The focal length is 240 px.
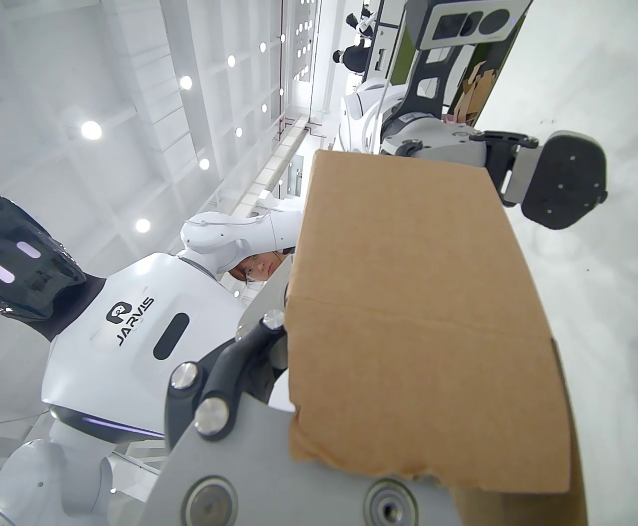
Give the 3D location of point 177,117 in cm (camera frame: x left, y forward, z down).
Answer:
(234.6, 390.9, -221.5)

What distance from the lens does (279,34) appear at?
505.2 centimetres

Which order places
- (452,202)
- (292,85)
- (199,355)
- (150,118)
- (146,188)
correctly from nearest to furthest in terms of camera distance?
(452,202)
(199,355)
(150,118)
(146,188)
(292,85)

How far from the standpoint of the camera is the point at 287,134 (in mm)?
6061

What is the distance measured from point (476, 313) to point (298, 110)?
22.661ft

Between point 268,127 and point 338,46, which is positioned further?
point 268,127

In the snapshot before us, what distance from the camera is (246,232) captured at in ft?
1.613

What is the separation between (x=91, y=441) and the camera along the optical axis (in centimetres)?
29.1

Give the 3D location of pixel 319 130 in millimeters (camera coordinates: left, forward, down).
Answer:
(-99, 5811, -2890)

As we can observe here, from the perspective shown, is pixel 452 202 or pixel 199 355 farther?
pixel 199 355

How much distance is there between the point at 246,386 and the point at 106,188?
180.34 inches

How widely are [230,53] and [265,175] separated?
2.441 m

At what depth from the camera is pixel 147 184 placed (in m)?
3.933

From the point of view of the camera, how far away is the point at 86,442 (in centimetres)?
28.8

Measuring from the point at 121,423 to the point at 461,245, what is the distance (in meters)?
0.433

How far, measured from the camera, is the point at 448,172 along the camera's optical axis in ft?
0.342

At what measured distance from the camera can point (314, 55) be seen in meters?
5.303
